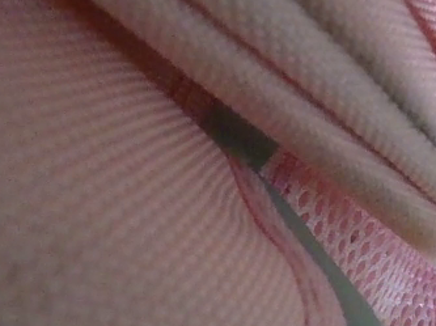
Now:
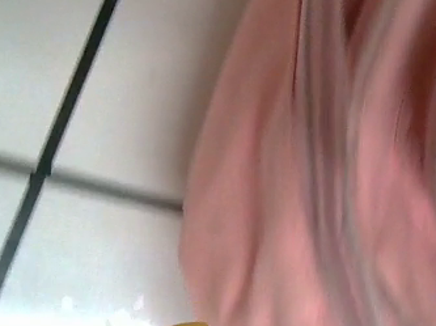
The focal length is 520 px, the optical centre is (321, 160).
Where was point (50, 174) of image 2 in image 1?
out of view
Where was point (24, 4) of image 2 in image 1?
out of view
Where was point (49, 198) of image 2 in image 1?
out of view
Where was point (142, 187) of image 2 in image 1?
out of view
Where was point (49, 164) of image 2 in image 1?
out of view
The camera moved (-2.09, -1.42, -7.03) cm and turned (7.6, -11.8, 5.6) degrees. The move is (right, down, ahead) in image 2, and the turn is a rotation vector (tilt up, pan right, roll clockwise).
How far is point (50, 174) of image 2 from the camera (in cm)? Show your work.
In image 1: out of view, so can't triangulate
Depth by eye ≈ 15.0 cm
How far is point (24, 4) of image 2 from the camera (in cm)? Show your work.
In image 1: out of view, so can't triangulate
Depth by eye ≈ 13.3 cm
